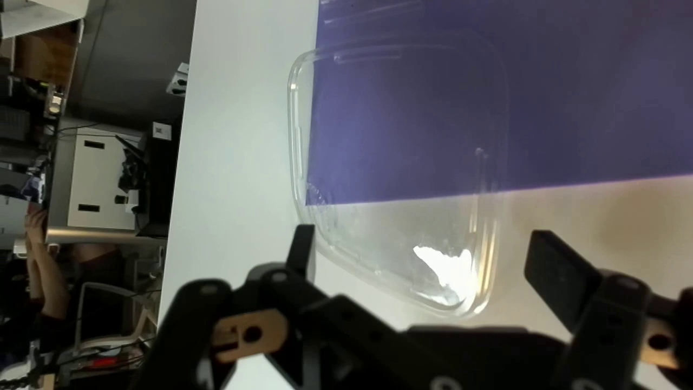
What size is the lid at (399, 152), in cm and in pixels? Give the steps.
Real span ~ 16.7 cm
Edges: (397, 36), (402, 294)
Apparent span = sqrt((402 - 397)**2 + (294 - 36)**2) = 258 px
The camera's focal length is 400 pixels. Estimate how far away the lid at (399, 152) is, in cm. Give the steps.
Depth = focal length * real span / apparent span = 400 * 16.7 / 258 = 25.9 cm
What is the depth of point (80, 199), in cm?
170.6
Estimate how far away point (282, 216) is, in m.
0.36
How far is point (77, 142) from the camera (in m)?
1.79
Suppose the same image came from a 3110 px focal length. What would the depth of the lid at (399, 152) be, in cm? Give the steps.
Depth = focal length * real span / apparent span = 3110 * 16.7 / 258 = 201.3 cm
